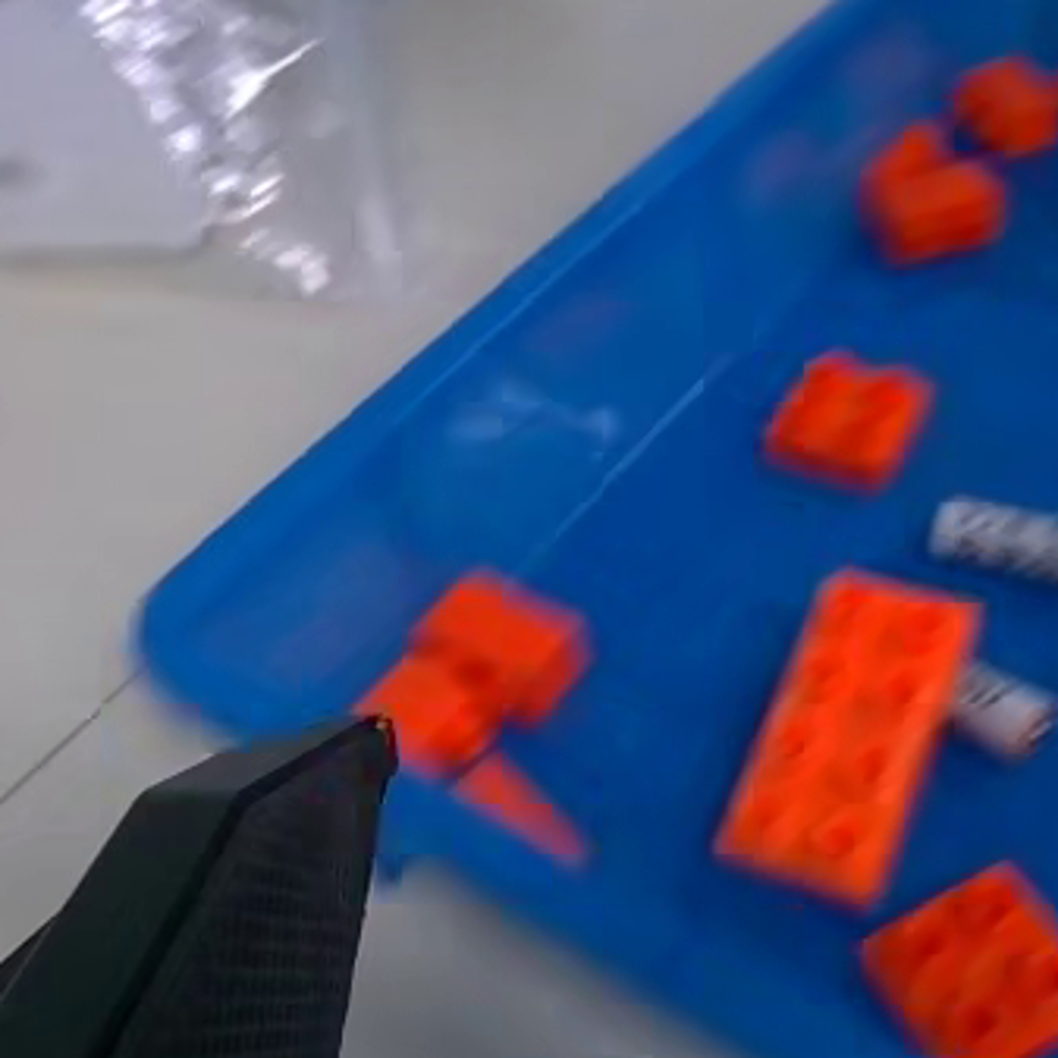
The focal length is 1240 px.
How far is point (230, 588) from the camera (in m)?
0.21
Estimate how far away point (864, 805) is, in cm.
21.6
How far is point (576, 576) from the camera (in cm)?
27.2
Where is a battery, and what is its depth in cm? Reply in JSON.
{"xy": [999, 714], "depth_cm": 23.0}
